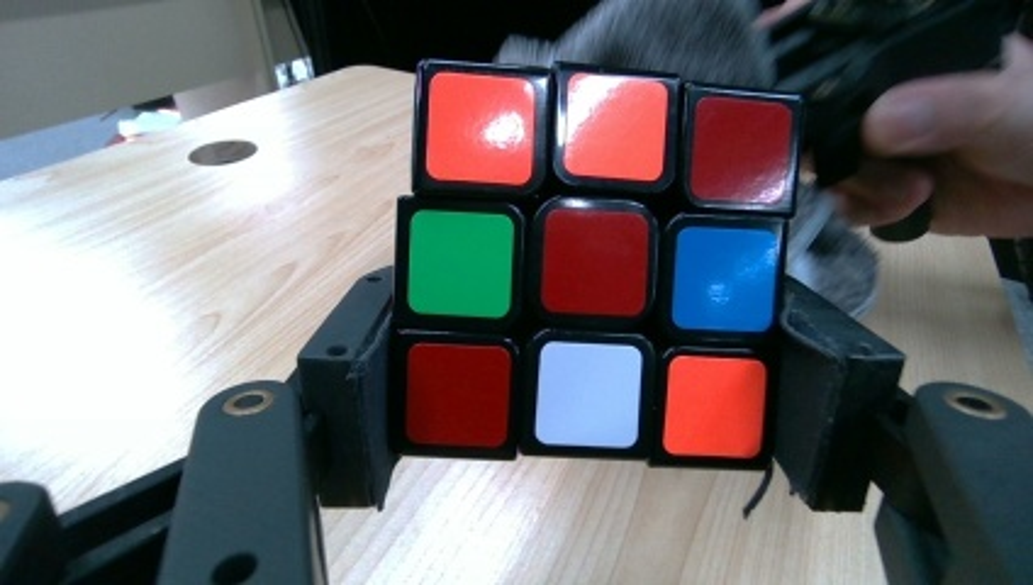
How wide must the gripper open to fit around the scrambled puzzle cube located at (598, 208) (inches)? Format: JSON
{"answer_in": 2.4}

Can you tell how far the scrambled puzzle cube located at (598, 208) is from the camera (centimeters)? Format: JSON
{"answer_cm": 8.3}

